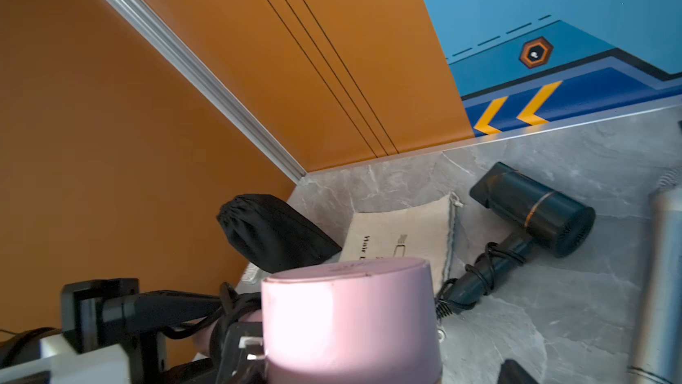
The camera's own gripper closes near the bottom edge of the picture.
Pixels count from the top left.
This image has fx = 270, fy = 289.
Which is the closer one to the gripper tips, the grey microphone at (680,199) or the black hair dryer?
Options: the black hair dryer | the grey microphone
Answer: the black hair dryer
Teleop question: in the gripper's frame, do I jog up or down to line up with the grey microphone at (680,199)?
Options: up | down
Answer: down
